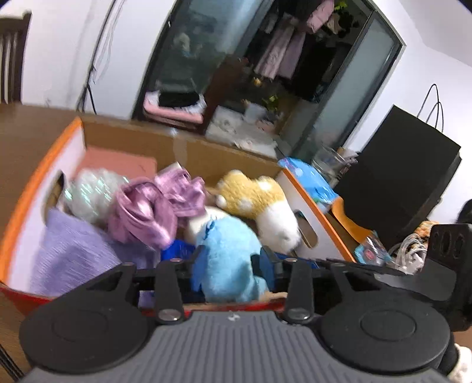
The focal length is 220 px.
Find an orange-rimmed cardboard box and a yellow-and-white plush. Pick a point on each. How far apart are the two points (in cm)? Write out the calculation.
Orange-rimmed cardboard box: at (207, 160), depth ≈ 31.7 cm
Yellow-and-white plush: at (259, 200), depth ≈ 30.0 cm
Gap across the image ≈ 9.4 cm
Depth gap = 31.7 - 30.0 = 1.7 cm
Total distance = √(gap across the image² + depth gap²) = √(9.4² + 1.7²) = 9.6 cm
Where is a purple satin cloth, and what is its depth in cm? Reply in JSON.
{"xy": [148, 210], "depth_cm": 16.0}
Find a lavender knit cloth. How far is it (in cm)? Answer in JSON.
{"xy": [76, 252], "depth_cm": 12.5}
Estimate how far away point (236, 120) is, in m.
3.217
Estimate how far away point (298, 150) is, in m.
2.405
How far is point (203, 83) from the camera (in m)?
1.721
